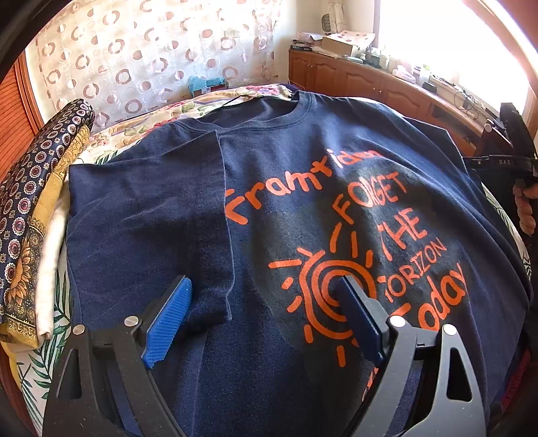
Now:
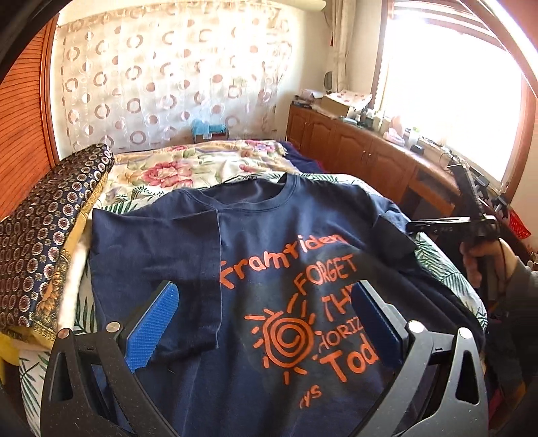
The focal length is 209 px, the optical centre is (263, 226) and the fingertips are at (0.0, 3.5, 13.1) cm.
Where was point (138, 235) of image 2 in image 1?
[121, 181]
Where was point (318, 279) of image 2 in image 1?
[366, 200]
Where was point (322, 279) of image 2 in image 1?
[371, 200]
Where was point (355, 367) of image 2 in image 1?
[429, 326]
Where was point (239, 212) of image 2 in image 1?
[245, 132]
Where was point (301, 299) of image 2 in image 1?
[348, 230]
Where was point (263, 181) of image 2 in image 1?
[271, 98]
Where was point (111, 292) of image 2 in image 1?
[87, 257]
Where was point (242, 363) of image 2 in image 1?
[271, 339]
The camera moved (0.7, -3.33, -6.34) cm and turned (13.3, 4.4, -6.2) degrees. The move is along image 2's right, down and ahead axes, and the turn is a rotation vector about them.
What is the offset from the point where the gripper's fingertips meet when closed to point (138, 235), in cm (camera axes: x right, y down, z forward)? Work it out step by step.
In image 1: (121, 181)
Lens distortion: too large to triangulate
Depth by eye ≈ 22.8 cm
Right of the camera ≈ -15.7 cm
Down from the camera ≈ 1.1 cm
From the fingertips = (right, down, depth) - fingertips = (-15.7, 1.1, 22.8) - (0.0, 3.5, 13.1) = (-15.7, -2.4, 9.7) cm
Is that point where the fingertips would close? no
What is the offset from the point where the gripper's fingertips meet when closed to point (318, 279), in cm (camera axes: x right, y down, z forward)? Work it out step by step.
In image 1: (366, 200)
Lens distortion: too large to triangulate
Depth by eye ≈ 20.8 cm
Right of the camera ≈ 5.8 cm
Down from the camera ≈ 5.5 cm
From the fingertips = (right, down, depth) - fingertips = (5.8, 5.5, 20.8) - (0.0, 3.5, 13.1) = (5.8, 2.0, 7.7) cm
Is that point where the fingertips would close? no
